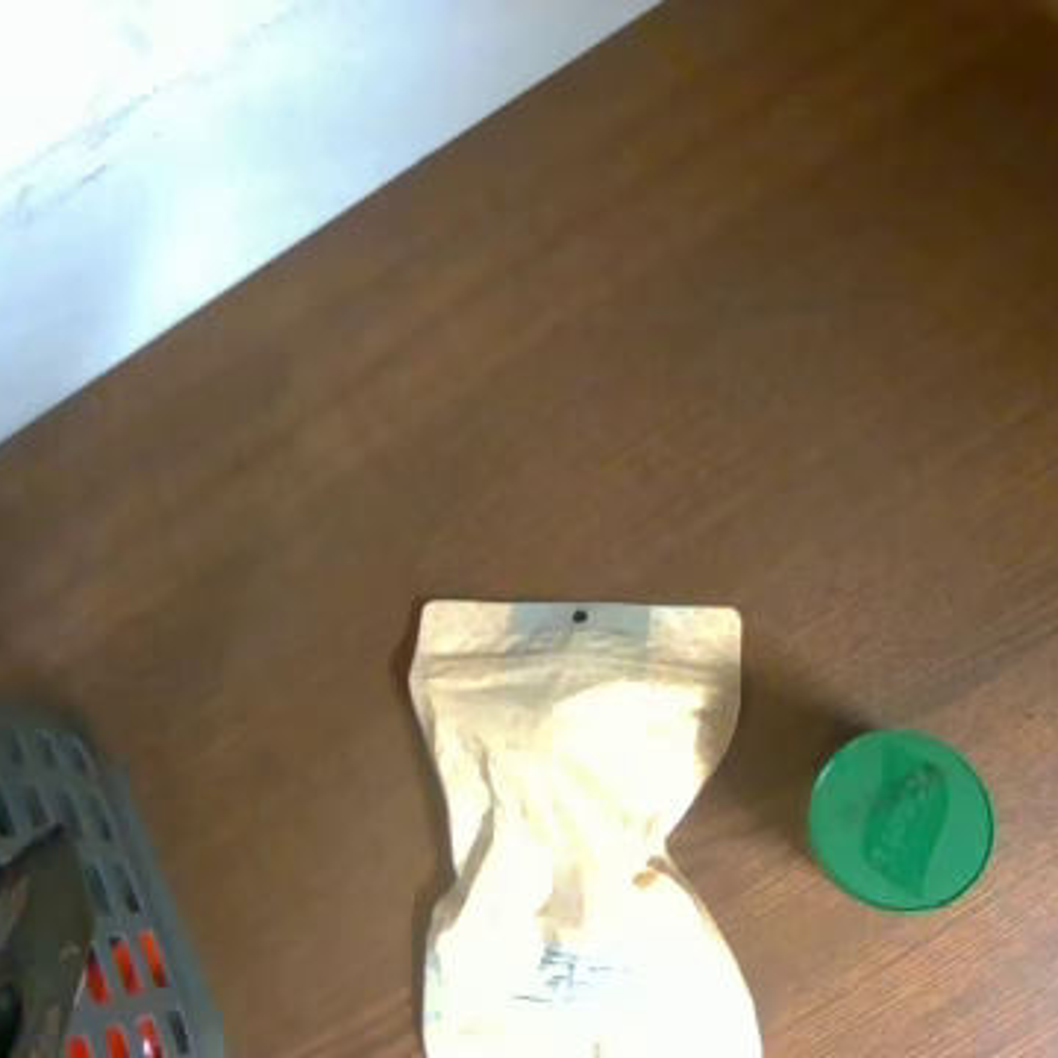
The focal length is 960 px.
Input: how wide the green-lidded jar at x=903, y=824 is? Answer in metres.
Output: 0.064
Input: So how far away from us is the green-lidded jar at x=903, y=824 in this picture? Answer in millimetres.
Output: 348
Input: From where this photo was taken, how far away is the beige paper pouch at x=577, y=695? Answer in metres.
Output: 0.430
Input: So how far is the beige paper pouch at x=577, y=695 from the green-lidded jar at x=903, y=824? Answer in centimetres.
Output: 15.0
